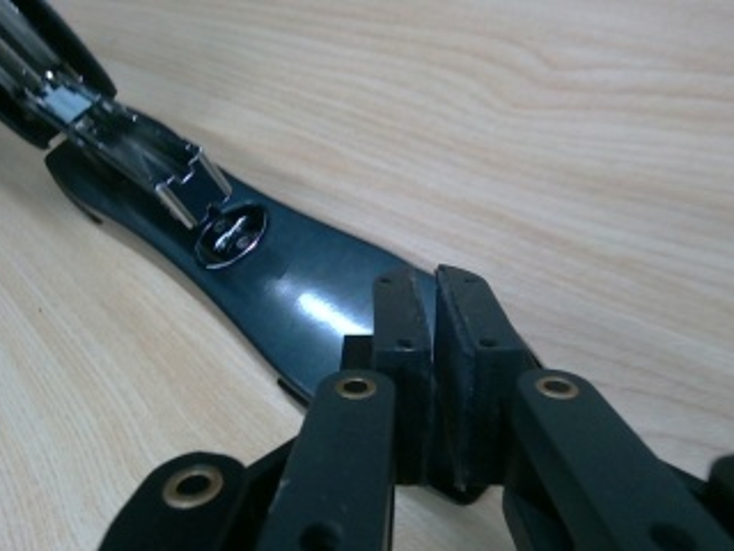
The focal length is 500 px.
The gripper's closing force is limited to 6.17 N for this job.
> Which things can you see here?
An open stapler, gripper jaws and a wood-grain surface.
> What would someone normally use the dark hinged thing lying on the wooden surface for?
It is normally used for fastening sheets of paper together with staples.
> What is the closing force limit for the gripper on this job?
6.17 N
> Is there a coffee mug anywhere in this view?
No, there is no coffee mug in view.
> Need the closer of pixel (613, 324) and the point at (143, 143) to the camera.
Pixel (613, 324).
